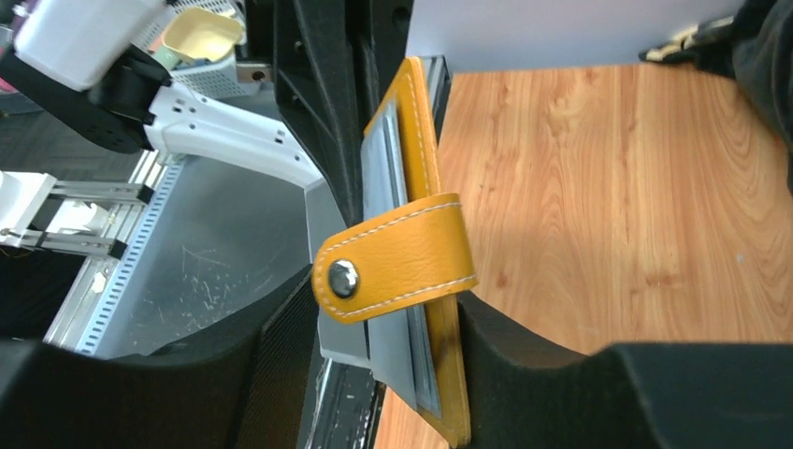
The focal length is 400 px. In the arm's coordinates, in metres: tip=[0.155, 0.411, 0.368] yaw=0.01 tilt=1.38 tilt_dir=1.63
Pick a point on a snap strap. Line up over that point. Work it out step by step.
Snap strap: at (402, 257)
Spot straight below the gripper: (462, 388)
Error right in the image: about 0.022 m (measured in the arm's xy plane; from this camera angle, the point appears left of the landing spot)
Error up in the image: about -0.018 m (measured in the arm's xy plane; from this camera angle, the point appears above the landing spot)
Image right, in the arm's axes = (cos(yaw), sin(yaw)) = (cos(0.01), sin(0.01)) = (1.000, 0.010)
Image up, in the arm's axes = (-sin(yaw), cos(yaw)) = (-0.010, 1.000)
Move = error right * image right + error up * image up = 0.022 * (1.000, 0.010) + (-0.018) * (-0.010, 1.000) = (0.022, -0.018) m
New position = tip + move = (0.155, 0.411) + (0.022, -0.018) = (0.177, 0.393) m
Distance to move = sqrt(0.022^2 + (-0.018)^2) = 0.028 m
Lined up to begin with (within 0.02 m)? 0.028 >= 0.02, so no
